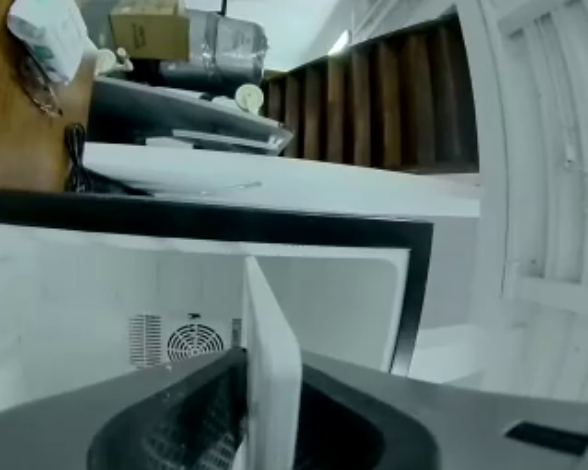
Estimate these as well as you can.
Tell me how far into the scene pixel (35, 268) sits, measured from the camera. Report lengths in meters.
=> I'd say 0.285 meters.
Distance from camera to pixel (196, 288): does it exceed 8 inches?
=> yes
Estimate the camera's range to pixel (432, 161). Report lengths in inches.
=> The depth is 81.4 inches.
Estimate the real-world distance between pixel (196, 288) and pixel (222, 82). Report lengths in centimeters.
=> Just about 213.9 centimeters.
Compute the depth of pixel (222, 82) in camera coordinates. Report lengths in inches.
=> Around 78.8 inches.
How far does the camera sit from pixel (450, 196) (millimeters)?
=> It's about 1573 millimeters away.
